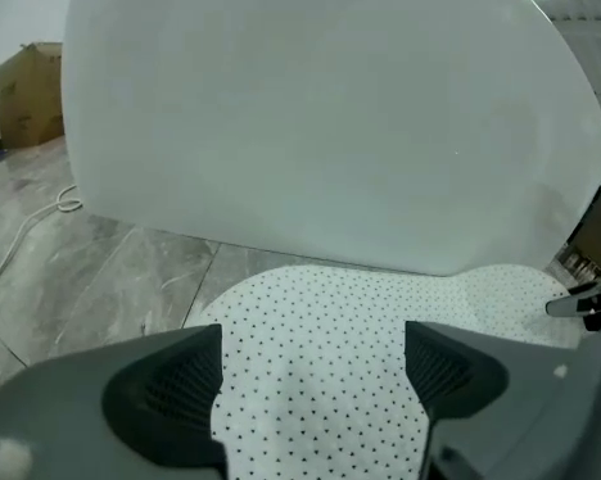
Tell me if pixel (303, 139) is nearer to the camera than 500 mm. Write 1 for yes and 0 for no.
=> 1
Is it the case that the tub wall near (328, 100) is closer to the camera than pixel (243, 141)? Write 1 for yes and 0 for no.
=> 1
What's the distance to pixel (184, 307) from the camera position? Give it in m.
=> approx. 0.278 m
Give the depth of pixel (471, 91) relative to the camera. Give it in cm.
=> approx. 16.5 cm
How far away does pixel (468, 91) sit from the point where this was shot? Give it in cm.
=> approx. 16.6 cm
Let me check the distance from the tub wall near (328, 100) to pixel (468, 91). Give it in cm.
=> approx. 20.1 cm
